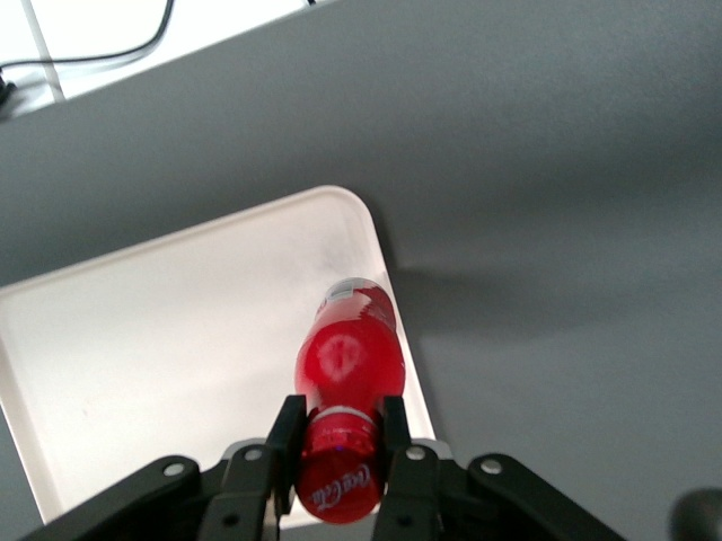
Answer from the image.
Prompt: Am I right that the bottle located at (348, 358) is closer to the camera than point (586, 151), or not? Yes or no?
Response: yes

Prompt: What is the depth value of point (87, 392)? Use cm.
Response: 38.6 centimeters

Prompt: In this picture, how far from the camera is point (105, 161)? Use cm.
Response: 36.0 centimeters

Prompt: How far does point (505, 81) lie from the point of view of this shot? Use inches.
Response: 12.4 inches

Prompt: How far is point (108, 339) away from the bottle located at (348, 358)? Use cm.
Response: 30.8 centimeters

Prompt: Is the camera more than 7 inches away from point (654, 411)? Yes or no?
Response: yes

